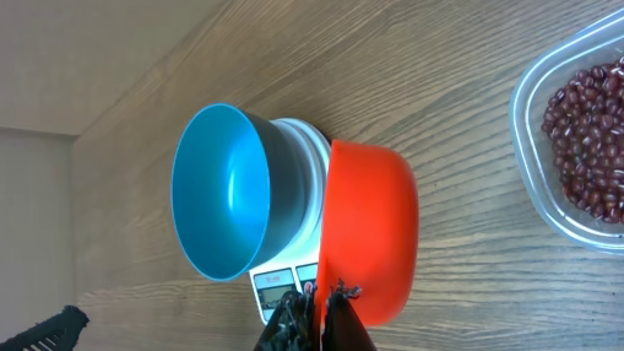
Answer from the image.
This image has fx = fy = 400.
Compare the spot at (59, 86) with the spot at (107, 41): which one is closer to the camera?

the spot at (107, 41)

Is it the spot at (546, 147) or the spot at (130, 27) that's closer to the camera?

the spot at (546, 147)

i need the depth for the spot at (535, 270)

roughly 28.0 cm

